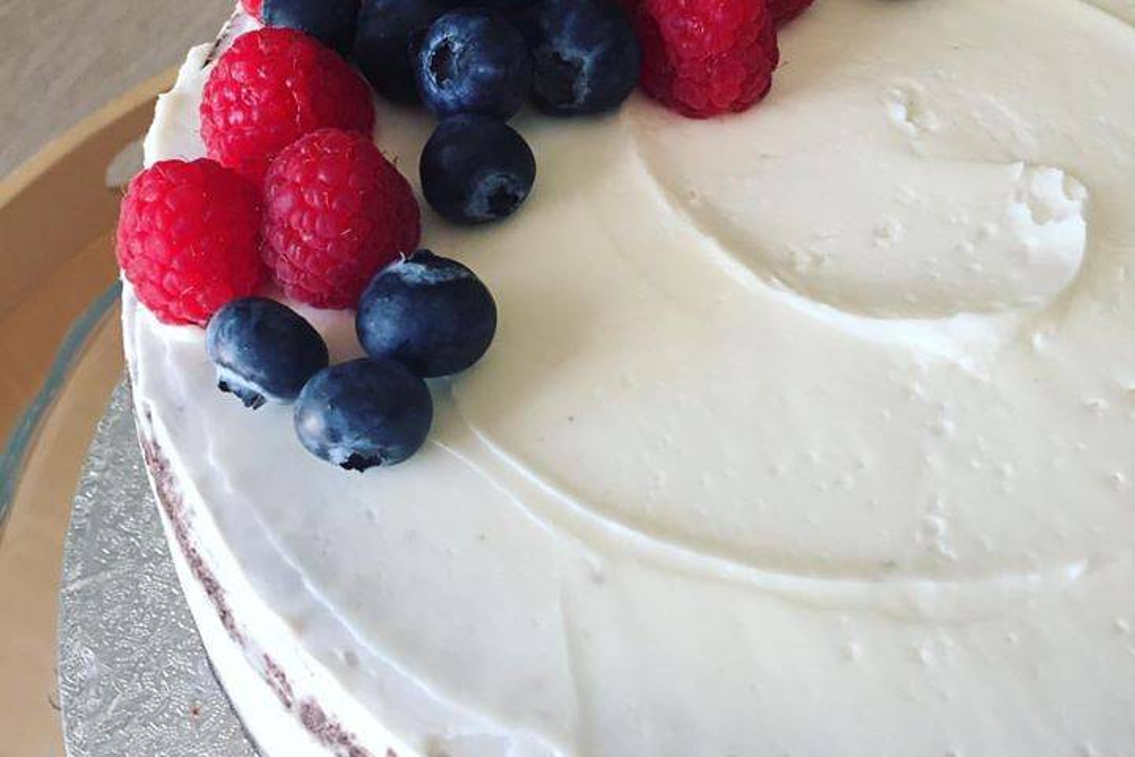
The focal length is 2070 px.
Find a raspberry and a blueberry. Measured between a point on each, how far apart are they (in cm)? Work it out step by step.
Raspberry: at (334, 216), depth ≈ 23.8 cm
Blueberry: at (427, 316), depth ≈ 23.2 cm
Gap across the image ≈ 1.6 cm
Depth gap = 23.8 − 23.2 = 0.6 cm
Total distance = √(gap across the image² + depth gap²) = √(1.6² + 0.6²) = 1.7 cm
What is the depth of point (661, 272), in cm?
25.5
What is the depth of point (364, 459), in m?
0.231
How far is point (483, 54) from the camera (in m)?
0.253
